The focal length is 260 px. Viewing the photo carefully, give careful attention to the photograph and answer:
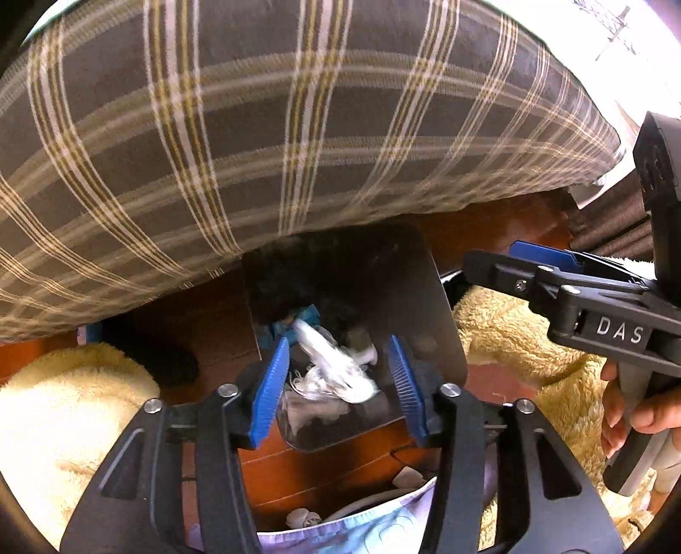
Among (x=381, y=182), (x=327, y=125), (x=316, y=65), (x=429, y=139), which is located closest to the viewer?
(x=316, y=65)

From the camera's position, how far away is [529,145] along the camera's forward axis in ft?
0.448

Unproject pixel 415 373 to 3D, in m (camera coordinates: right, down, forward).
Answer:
(0.027, 0.037, 0.090)

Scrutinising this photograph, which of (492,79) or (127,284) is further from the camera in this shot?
(127,284)

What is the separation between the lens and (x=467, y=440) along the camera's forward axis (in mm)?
53

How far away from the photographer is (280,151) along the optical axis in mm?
86

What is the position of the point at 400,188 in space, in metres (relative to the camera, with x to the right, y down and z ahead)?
(0.034, -0.050, 0.143)

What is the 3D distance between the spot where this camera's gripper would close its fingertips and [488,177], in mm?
160

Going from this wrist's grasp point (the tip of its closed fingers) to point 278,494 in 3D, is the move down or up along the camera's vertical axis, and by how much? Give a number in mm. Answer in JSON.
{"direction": "down", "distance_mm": 409}

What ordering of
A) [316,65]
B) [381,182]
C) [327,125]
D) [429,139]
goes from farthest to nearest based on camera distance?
[381,182], [429,139], [327,125], [316,65]

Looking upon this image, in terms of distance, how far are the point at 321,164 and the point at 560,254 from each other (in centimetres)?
16.1

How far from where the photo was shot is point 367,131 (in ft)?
0.299

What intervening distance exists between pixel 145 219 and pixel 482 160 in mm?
187

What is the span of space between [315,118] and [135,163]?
0.206 ft

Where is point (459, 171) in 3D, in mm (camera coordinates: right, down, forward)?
(74, -64, 144)

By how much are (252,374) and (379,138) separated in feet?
0.341

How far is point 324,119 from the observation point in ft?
0.260

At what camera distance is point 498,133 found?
0.115 m

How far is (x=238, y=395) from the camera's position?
0.074 m

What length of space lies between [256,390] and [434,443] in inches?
2.35

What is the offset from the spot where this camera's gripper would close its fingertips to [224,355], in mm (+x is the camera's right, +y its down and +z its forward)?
(-213, 112, 301)

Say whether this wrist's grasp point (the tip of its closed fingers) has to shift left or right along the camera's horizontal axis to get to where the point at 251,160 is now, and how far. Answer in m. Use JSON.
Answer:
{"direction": "left", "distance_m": 0.032}

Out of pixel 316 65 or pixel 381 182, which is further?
pixel 381 182

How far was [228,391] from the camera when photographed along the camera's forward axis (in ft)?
0.242

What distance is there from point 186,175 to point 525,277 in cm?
13.7

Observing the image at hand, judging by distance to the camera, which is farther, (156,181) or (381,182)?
(381,182)

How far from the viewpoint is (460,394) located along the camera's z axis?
0.236 ft
